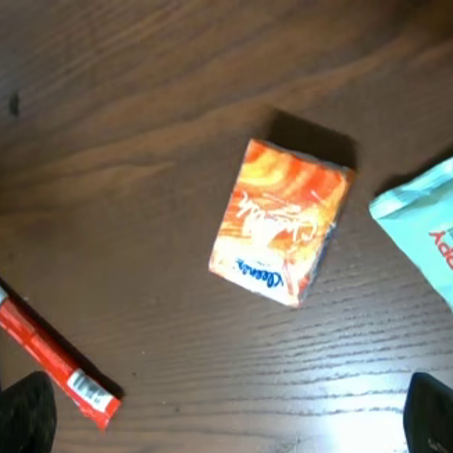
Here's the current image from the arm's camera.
- the orange box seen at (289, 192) fingertip range (centimeters): 14.0
- tool tip to the red stick packet seen at (97, 403) along axis (centimeters): 17.3
- side shift to align with the red stick packet seen at (97, 403) (centimeters; count right as positive): -9.1
